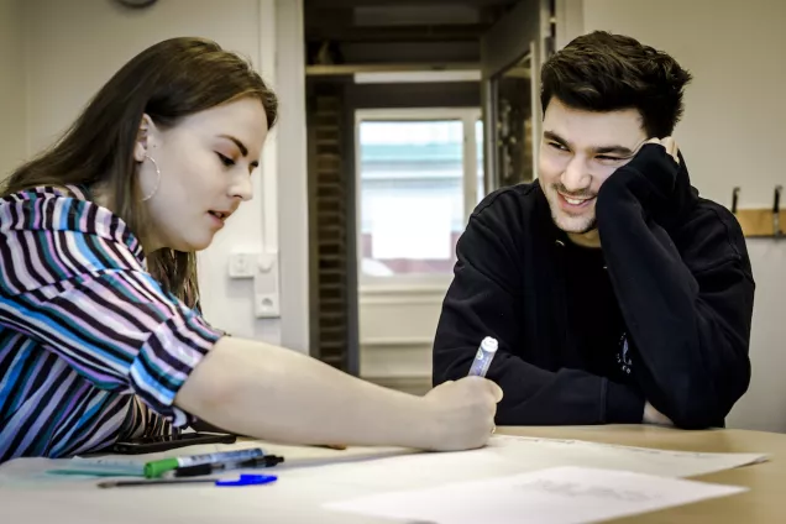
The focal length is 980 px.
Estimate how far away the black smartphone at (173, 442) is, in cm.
127.5
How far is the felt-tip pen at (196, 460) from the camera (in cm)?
100.8
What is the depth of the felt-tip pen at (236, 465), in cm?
102.5
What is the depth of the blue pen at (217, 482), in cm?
94.8
